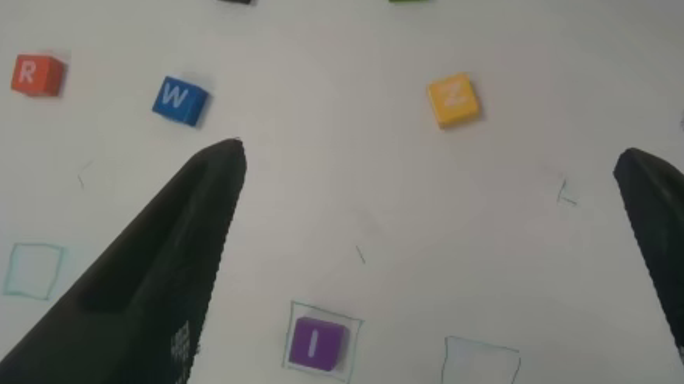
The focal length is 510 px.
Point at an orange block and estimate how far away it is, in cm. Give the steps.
Location: (38, 78)
Endpoints: (34, 96), (41, 56)
Size in the image = √((41 - 34)² + (96 - 56)²) = 41 px
Real size ≈ 3.2 cm
Depth = focal length × real size / size in the image = 510 × 3.2 / 41 = 39.8 cm
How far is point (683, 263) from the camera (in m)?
0.096
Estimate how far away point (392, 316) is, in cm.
34.8
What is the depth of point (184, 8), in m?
0.403
